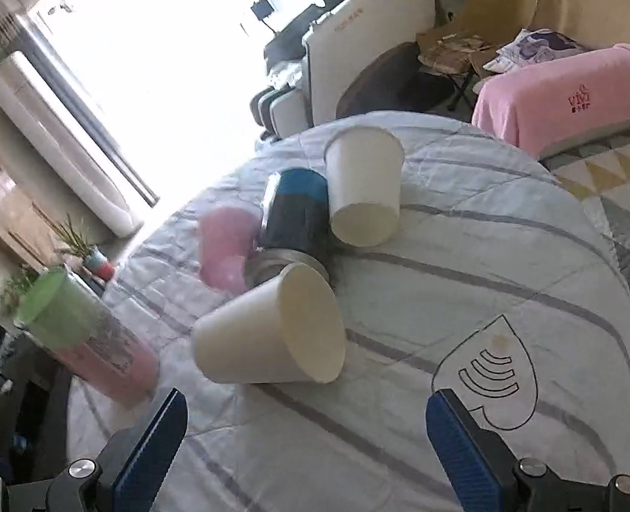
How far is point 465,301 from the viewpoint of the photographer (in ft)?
0.73

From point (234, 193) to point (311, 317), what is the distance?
307 millimetres

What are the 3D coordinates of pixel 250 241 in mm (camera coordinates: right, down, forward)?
(-54, -13, 311)

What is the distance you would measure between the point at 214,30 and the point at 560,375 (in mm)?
2925

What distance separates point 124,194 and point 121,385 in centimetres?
255.6

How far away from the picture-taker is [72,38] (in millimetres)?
2189

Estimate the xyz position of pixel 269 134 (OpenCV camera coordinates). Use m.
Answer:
(-0.253, -0.692, 2.008)

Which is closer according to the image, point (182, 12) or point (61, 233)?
point (61, 233)

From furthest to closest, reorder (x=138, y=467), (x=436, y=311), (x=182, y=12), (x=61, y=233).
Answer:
1. (x=182, y=12)
2. (x=61, y=233)
3. (x=436, y=311)
4. (x=138, y=467)

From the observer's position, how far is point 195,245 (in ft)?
1.40

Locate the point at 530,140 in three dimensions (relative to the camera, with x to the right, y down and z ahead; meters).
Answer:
(0.476, -0.271, 0.694)

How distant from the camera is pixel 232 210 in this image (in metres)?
0.33

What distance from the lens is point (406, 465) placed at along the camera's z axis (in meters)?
0.17

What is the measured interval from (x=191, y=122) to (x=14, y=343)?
2.26 metres

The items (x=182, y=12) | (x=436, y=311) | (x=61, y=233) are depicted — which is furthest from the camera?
(x=182, y=12)

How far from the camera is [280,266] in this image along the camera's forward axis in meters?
0.26

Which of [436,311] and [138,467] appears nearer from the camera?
[138,467]

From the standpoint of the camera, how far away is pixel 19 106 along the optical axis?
5.714ft

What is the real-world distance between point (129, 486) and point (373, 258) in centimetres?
24.4

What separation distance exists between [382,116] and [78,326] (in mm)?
415

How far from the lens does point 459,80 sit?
5.170ft

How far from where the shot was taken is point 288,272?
8.30 inches

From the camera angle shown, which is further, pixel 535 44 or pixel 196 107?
pixel 196 107
